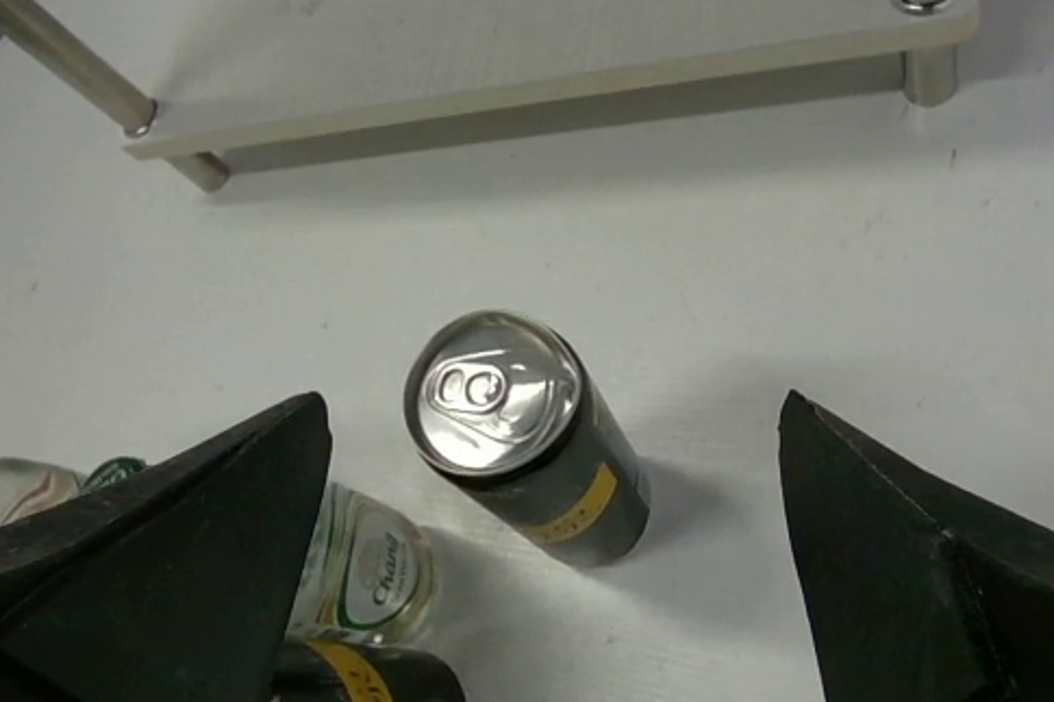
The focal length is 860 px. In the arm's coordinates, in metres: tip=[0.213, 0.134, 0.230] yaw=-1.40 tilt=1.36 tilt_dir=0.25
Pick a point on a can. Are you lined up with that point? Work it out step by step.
Can: at (507, 414)
Going straight down, the gripper lands at: (787, 603)
Gap right in the image: about -0.052 m
Gap up in the image: about 0.036 m
Image right, in the arm's axes = (cos(yaw), sin(yaw)) = (cos(-1.40), sin(-1.40)) = (0.170, -0.985)
Image up, in the arm's axes = (-sin(yaw), cos(yaw)) = (0.985, 0.170)
Move = gap right * image right + gap up * image up = -0.052 * (0.170, -0.985) + 0.036 * (0.985, 0.170) = (0.027, 0.057) m
New position = tip + move = (0.213, 0.134) + (0.027, 0.057) = (0.240, 0.191) m
Length of the move = sqrt(0.027^2 + 0.057^2) = 0.063 m
Lined up (within 0.02 m)? 0.063 >= 0.02, so no
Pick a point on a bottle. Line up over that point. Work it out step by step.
Bottle: at (368, 587)
Going straight down, the gripper lands at: (787, 603)
Gap right in the image: about -0.151 m
Gap up in the image: about 0.005 m
Image right, in the arm's axes = (cos(yaw), sin(yaw)) = (cos(-1.40), sin(-1.40)) = (0.170, -0.985)
Image up, in the arm's axes = (-sin(yaw), cos(yaw)) = (0.985, 0.170)
Move = gap right * image right + gap up * image up = -0.151 * (0.170, -0.985) + 0.005 * (0.985, 0.170) = (-0.021, 0.150) m
New position = tip + move = (0.213, 0.134) + (-0.021, 0.150) = (0.192, 0.284) m
Length of the move = sqrt((-0.021)^2 + 0.150^2) = 0.151 m
Lined up already (within 0.02 m)? 0.151 >= 0.02, so no
